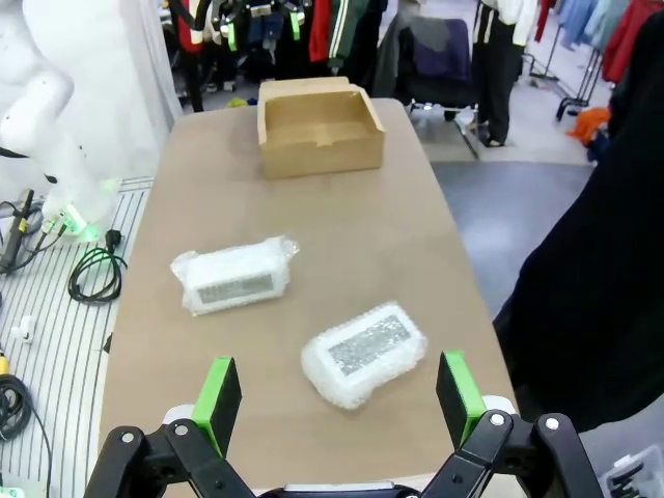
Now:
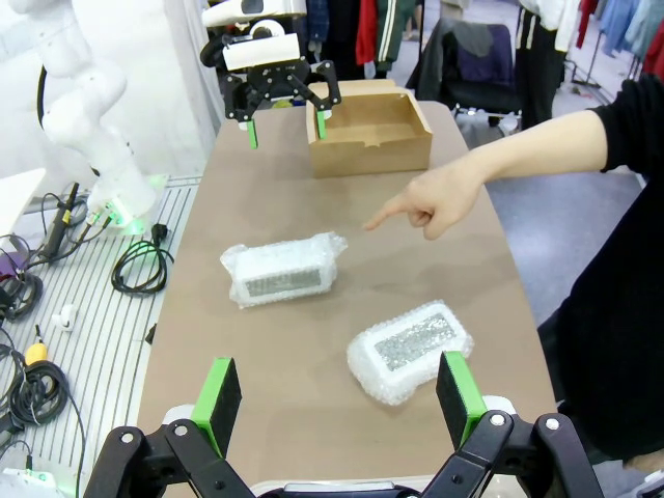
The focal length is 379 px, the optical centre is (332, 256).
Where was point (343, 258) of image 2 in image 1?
[296, 262]
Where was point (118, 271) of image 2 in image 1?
[75, 279]
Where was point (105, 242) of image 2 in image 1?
[61, 250]
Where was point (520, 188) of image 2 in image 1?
[477, 181]
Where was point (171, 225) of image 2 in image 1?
[125, 231]
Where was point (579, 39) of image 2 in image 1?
[538, 33]
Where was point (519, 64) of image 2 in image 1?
[476, 59]
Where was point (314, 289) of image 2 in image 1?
[267, 295]
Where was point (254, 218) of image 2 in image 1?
[206, 222]
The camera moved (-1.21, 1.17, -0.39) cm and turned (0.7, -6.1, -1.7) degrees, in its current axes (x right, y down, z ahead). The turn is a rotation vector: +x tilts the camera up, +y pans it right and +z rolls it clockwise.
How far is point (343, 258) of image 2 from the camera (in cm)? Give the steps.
Same point in image 1: (296, 262)
Lens distortion: small
Without the rotation = (296, 262) rotated by (-0.7, 6.1, 1.7) degrees = (336, 266)
Parallax in y = 266 - 258 = 8 px, too small to triangulate
Depth ≈ 62.4 cm
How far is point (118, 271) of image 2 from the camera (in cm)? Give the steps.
Same point in image 1: (75, 279)
Lens distortion: too large to triangulate
Depth ≈ 79.6 cm
